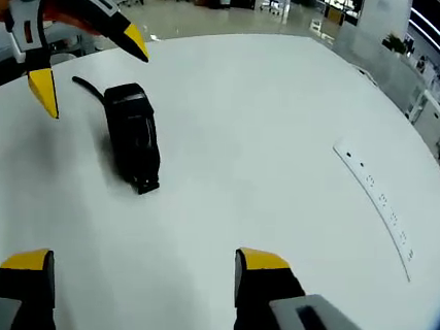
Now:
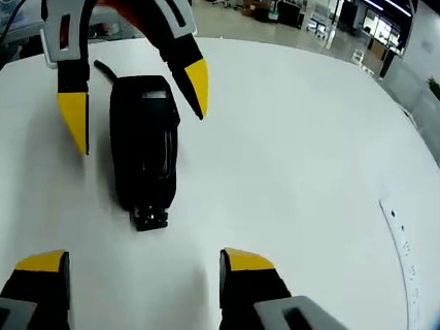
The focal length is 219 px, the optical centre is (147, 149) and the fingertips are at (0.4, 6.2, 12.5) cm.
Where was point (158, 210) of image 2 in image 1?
[151, 176]
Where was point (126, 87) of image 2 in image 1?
[109, 96]
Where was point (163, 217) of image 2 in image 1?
[155, 179]
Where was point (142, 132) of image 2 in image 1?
[130, 123]
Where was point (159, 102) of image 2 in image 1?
[137, 101]
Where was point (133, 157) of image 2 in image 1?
[127, 140]
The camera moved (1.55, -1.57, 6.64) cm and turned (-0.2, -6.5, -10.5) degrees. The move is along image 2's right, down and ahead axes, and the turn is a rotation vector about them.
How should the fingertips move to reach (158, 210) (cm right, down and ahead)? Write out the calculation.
In image 1: (151, 176)
Lens distortion: small
Corrected for the turn = (151, 176) rotated by (0.2, 6.5, 10.5) degrees = (171, 178)
Disparity in y = 178 - 210 = -32 px
Pixels from centre = 178 - 149 = 29 px
Depth = (focal length · move down - pixels from centre · move ahead) / disparity = (219 · (-1.57) - 29 · 6.64) / (-32) = (-343.83 - 192.56) / (-32) = -536.39 / (-32) = 16.8 cm
Right of the camera ≈ 0.9 cm
Down from the camera ≈ 4.9 cm
Offset = (right, down, depth) - fingertips = (0.9, 4.9, 16.8) - (0.4, 6.2, 12.5) = (0.5, -1.3, 4.3) cm
Between the fingers? no
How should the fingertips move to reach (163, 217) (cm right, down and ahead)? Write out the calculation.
In image 1: (155, 179)
Lens distortion: small
Corrected for the turn = (155, 179) rotated by (0.2, 6.5, 10.5) degrees = (174, 182)
Disparity in y = 182 - 217 = -35 px
Pixels from centre = 182 - 149 = 33 px
Depth = (focal length · move down - pixels from centre · move ahead) / disparity = (219 · (-1.57) - 33 · 6.64) / (-35) = (-343.83 - 219.12) / (-35) = -562.95 / (-35) = 16.1 cm
Right of the camera ≈ 1.2 cm
Down from the camera ≈ 5.2 cm
Offset = (right, down, depth) - fingertips = (1.2, 5.2, 16.1) - (0.4, 6.2, 12.5) = (0.8, -1.0, 3.6) cm
Between the fingers? no
